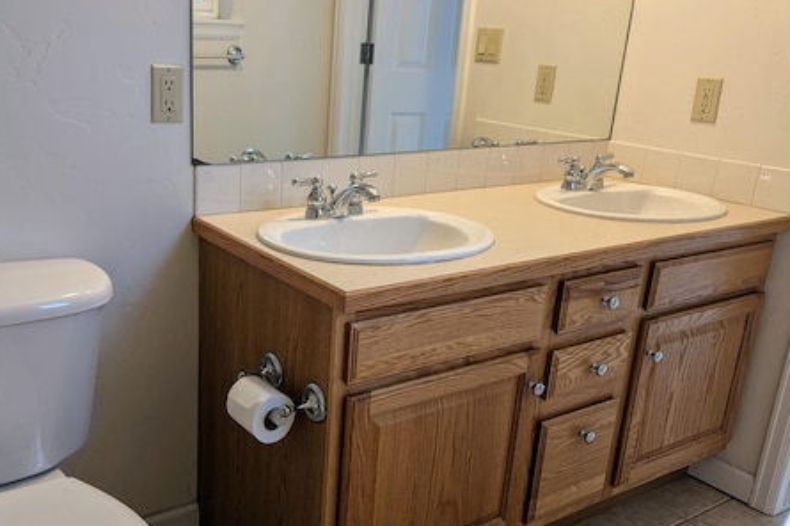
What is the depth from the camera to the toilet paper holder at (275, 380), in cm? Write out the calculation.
Edge pixels: (269, 351), (319, 423)
Physical span across the line of sight: about 15.7 cm
Span in pixels = sqrt((319 - 269)^2 + (423 - 351)^2) = 88 px
Focal length: about 780 px
Depth = focal length * physical span / span in pixels = 780 * 15.7 / 88 = 139.2 cm
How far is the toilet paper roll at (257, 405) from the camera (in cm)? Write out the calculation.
Edge pixels: (230, 386), (289, 431)
Physical span across the line of sight: about 13.5 cm
Span in pixels = sqrt((289 - 230)^2 + (431 - 386)^2) = 74 px
Depth = focal length * physical span / span in pixels = 780 * 13.5 / 74 = 142.3 cm
